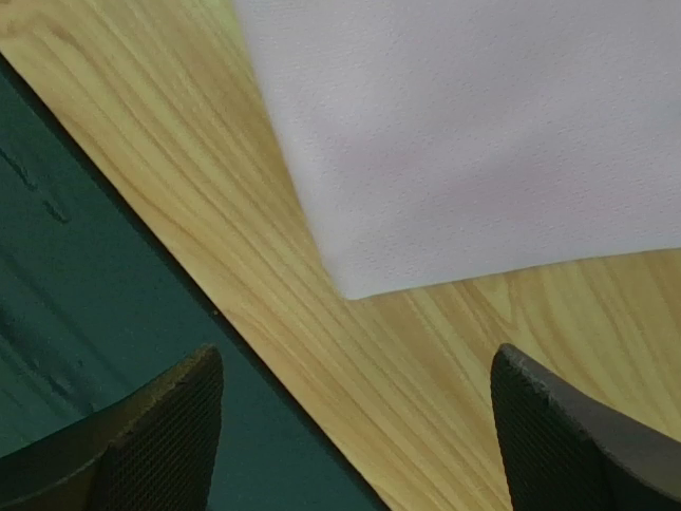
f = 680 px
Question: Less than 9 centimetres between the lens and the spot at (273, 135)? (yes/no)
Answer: No

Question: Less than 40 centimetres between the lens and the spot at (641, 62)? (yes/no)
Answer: Yes

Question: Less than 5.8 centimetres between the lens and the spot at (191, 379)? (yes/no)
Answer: No

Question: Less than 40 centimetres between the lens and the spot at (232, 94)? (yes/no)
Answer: Yes

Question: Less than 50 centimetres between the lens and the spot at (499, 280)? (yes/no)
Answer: Yes

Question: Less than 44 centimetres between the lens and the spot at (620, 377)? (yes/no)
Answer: Yes

